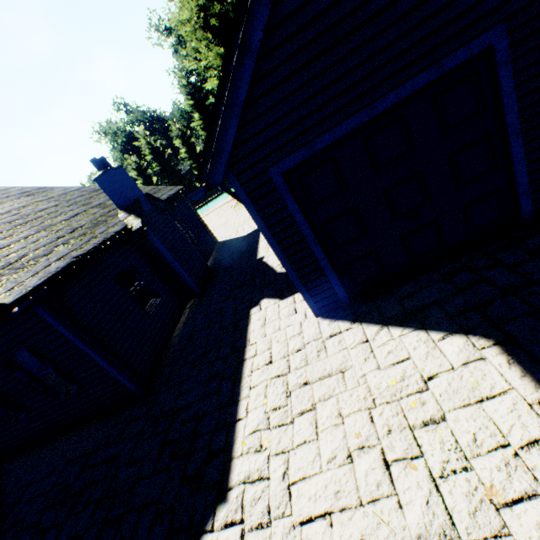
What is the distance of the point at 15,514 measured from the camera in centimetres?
576

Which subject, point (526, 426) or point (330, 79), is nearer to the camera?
point (526, 426)

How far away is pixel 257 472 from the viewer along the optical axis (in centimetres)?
367

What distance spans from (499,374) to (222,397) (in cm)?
432

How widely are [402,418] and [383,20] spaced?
16.3 ft

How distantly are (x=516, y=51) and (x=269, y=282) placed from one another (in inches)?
254

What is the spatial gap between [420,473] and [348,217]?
3.55 m

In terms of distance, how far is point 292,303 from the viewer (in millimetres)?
6516

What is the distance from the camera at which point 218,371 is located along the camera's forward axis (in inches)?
234

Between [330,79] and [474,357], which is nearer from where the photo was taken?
[474,357]

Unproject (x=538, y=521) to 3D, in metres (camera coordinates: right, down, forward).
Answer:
(2.14, 2.00, 2.15)

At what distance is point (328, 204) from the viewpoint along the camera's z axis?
15.0ft

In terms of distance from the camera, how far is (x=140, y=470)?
191 inches

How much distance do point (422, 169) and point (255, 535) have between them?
5.46 meters

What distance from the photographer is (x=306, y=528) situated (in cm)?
291

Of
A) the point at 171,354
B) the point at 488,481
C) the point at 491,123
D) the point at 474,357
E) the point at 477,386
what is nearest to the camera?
the point at 488,481

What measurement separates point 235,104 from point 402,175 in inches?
110

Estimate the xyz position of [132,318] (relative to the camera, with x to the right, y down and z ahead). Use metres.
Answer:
(-3.87, 1.36, 7.57)

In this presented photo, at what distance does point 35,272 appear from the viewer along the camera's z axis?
5.87 m

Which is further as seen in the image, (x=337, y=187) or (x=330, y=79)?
(x=337, y=187)

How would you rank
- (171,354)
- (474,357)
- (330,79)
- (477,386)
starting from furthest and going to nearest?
(171,354) → (330,79) → (474,357) → (477,386)

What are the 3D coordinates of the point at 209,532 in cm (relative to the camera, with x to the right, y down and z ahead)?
(-76, 330, 339)

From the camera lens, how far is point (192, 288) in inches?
399
